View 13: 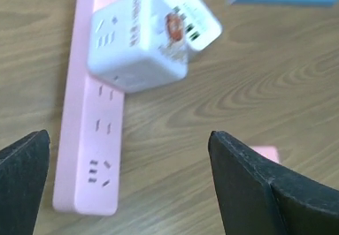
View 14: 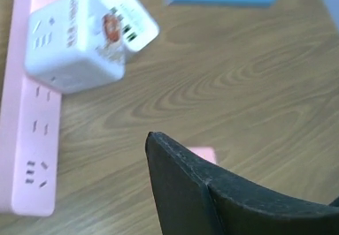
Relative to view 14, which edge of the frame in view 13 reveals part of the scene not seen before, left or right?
Left.
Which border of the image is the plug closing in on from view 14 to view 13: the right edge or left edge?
Right edge.
